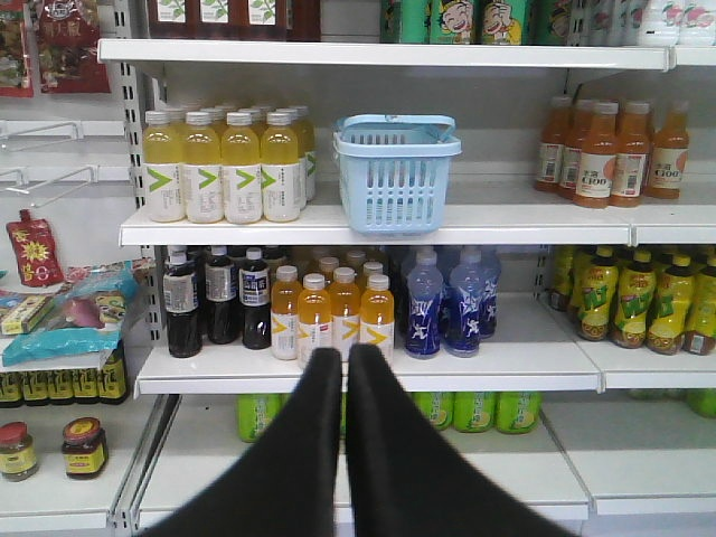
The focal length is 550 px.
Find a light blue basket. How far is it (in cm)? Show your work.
Pixel: (397, 173)
Edges: (397, 115), (397, 235)
Apparent span = 235 − 115 = 120 px
Actual span ≈ 19.2 cm
Distance from the camera = focal length × actual span ÷ apparent span = 550 × 19.2 ÷ 120 = 88.0 cm
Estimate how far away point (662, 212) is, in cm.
105.0
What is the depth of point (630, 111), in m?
1.04
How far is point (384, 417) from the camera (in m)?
0.09
